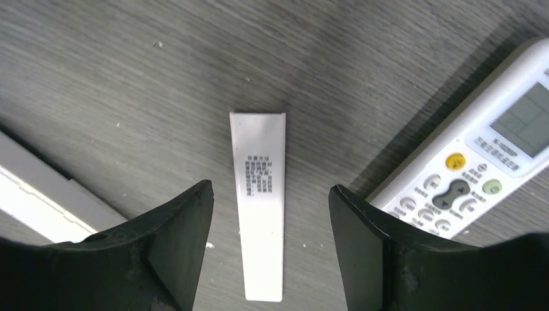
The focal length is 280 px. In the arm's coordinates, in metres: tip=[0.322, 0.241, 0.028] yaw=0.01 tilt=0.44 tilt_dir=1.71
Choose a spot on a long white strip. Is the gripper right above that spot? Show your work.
Long white strip: at (257, 129)
Where the gripper would land: (272, 175)
Gap right in the image: about -0.007 m
Gap up in the image: about 0.028 m
Image right, in the arm's axes = (cos(yaw), sin(yaw)) = (cos(0.01), sin(0.01)) = (1.000, 0.010)
Image up, in the arm's axes = (-sin(yaw), cos(yaw)) = (-0.010, 1.000)
Move = gap right * image right + gap up * image up = -0.007 * (1.000, 0.010) + 0.028 * (-0.010, 1.000) = (-0.007, 0.028) m
Target = tip + move = (0.322, 0.241) + (-0.007, 0.028) = (0.315, 0.269) m
Length of the move = sqrt((-0.007)^2 + 0.028^2) = 0.029 m
Lined up (within 0.02 m)? 0.029 >= 0.02, so no
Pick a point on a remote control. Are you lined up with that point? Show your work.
Remote control: at (483, 153)
Where the gripper would land: (272, 175)
Gap right in the image: about 0.098 m
Gap up in the image: about 0.027 m
Image right, in the arm's axes = (cos(yaw), sin(yaw)) = (cos(0.01), sin(0.01)) = (1.000, 0.010)
Image up, in the arm's axes = (-sin(yaw), cos(yaw)) = (-0.010, 1.000)
Move = gap right * image right + gap up * image up = 0.098 * (1.000, 0.010) + 0.027 * (-0.010, 1.000) = (0.098, 0.028) m
Target = tip + move = (0.322, 0.241) + (0.098, 0.028) = (0.420, 0.269) m
Length of the move = sqrt(0.098^2 + 0.028^2) = 0.102 m
Lined up (within 0.02 m)? 0.102 >= 0.02, so no
